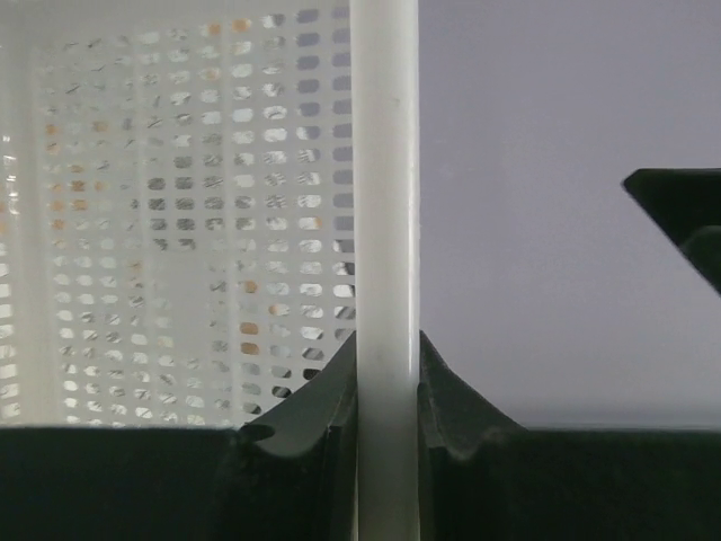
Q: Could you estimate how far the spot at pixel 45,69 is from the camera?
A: 24.1cm.
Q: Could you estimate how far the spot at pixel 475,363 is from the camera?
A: 71.7cm.
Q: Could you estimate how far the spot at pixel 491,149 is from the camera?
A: 62.2cm.
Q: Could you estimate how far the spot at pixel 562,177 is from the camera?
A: 60.3cm.
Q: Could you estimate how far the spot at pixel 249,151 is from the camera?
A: 20.3cm.
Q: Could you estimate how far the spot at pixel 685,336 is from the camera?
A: 56.9cm.
